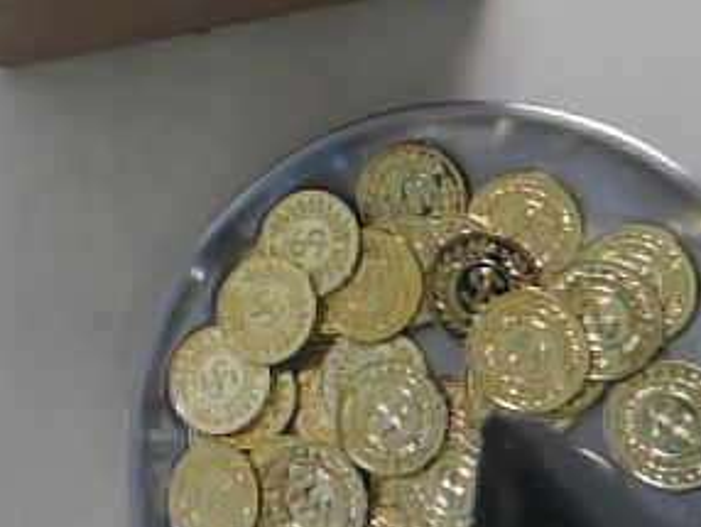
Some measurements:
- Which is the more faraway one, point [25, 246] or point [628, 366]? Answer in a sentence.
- Of point [25, 246] and point [628, 366], the more remote from the camera is point [25, 246].
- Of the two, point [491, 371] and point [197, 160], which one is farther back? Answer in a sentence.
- Checking point [491, 371] against point [197, 160], the farther from the camera turns out to be point [197, 160].
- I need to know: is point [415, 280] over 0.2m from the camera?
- yes
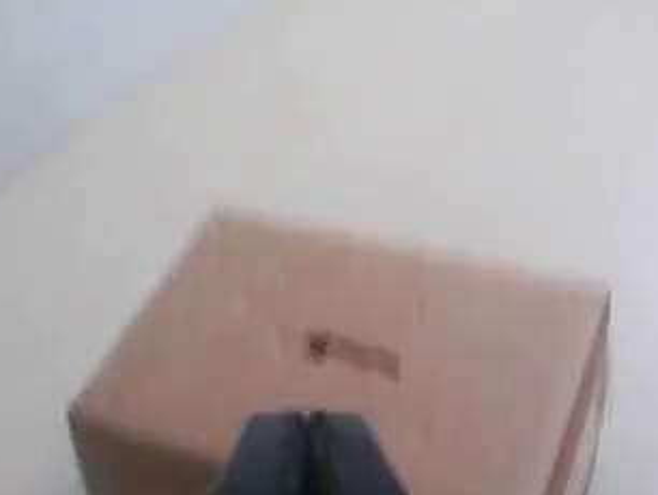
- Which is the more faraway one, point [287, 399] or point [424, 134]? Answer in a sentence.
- Of point [287, 399] and point [424, 134], the more remote from the camera is point [424, 134].
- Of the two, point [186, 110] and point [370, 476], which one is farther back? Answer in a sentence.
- Checking point [186, 110] against point [370, 476], the farther from the camera turns out to be point [186, 110].
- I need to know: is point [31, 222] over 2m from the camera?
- no
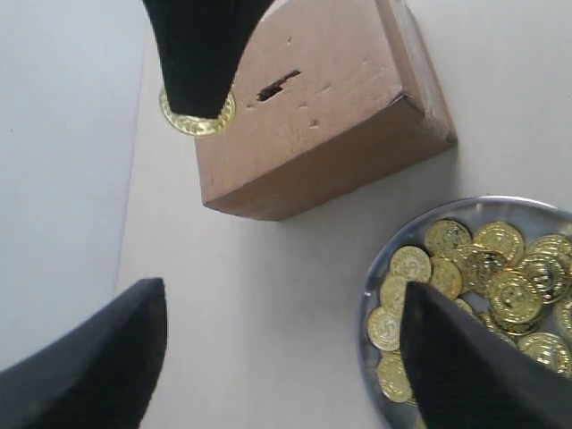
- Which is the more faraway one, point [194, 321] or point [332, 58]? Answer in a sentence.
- Of point [194, 321] and point [332, 58], the more remote from the camera is point [194, 321].
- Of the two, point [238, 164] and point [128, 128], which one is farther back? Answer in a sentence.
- Checking point [238, 164] against point [128, 128], the farther from the camera turns out to be point [128, 128].
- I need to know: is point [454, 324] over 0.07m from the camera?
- yes
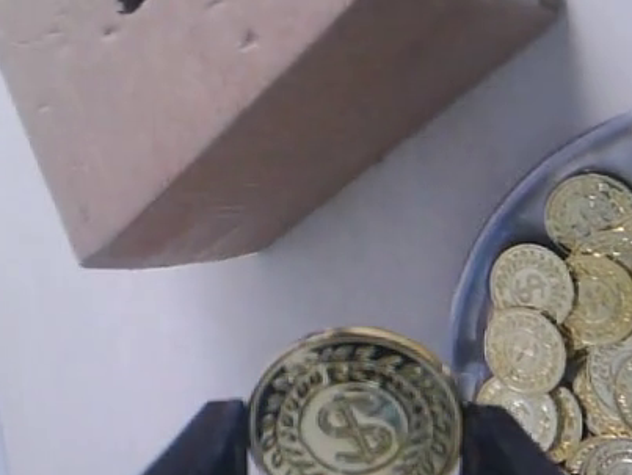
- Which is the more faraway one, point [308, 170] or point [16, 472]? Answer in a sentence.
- Of point [308, 170] and point [16, 472], the more remote from the camera is point [16, 472].
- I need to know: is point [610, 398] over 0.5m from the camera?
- no
